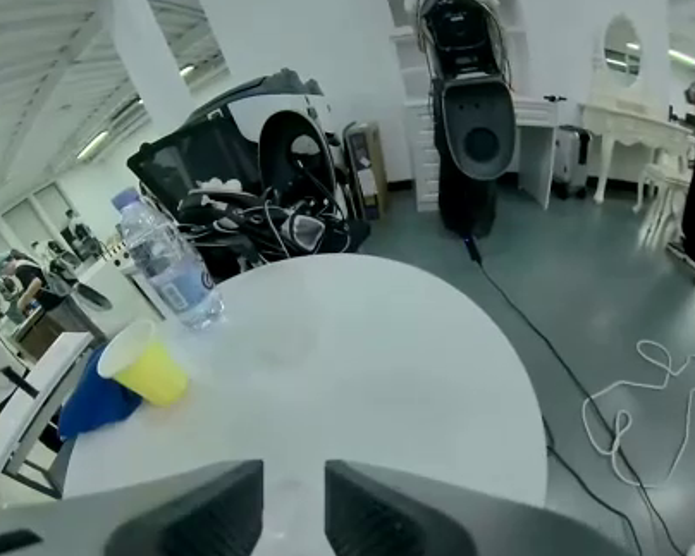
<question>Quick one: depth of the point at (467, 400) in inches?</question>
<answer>Approx. 7.1 inches</answer>
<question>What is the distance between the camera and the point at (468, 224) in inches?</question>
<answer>Approx. 59.9 inches</answer>
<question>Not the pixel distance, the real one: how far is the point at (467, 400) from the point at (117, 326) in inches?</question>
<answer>Approx. 128.8 inches</answer>
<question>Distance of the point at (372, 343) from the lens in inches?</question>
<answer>Approx. 9.5 inches</answer>
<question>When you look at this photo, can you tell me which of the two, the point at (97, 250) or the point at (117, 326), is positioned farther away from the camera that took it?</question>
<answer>The point at (97, 250)</answer>
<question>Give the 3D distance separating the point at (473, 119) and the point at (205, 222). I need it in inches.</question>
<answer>Approx. 41.3 inches</answer>
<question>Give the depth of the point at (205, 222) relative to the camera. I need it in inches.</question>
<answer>Approx. 24.5 inches</answer>
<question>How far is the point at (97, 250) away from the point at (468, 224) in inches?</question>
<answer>Approx. 233.7 inches</answer>
